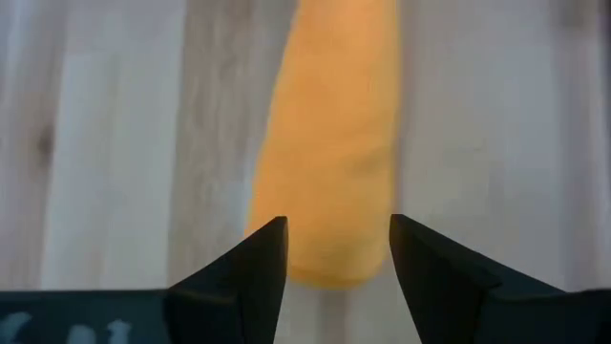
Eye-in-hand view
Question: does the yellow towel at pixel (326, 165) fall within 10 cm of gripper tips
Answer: Yes

